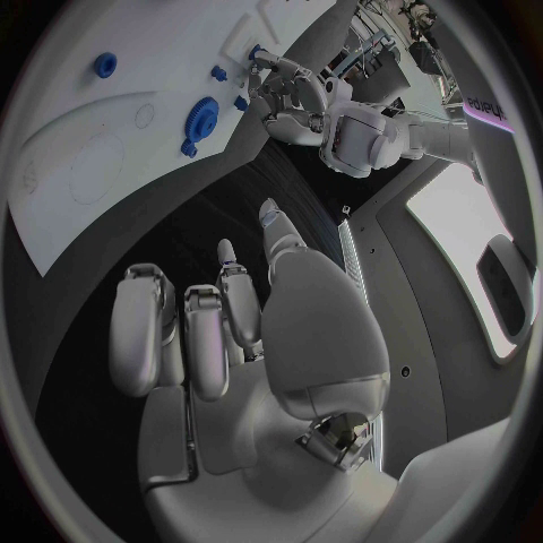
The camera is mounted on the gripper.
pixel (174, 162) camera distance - 0.19 metres
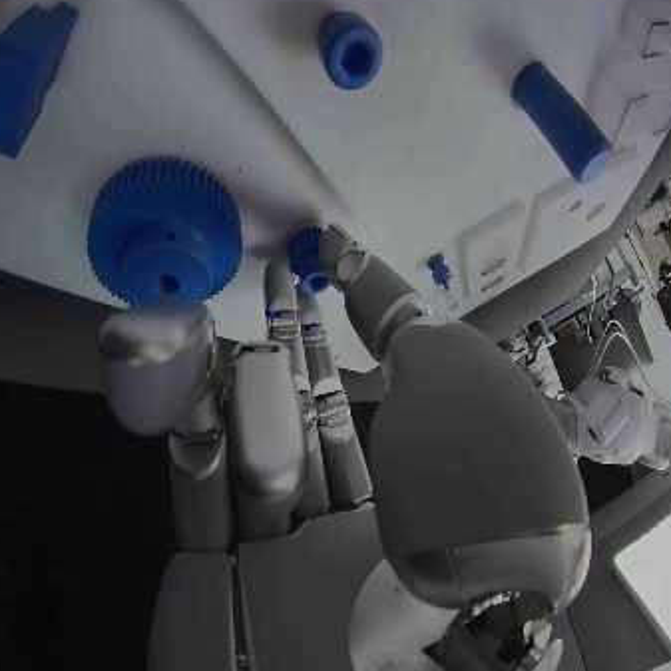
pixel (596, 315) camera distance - 0.97 metres
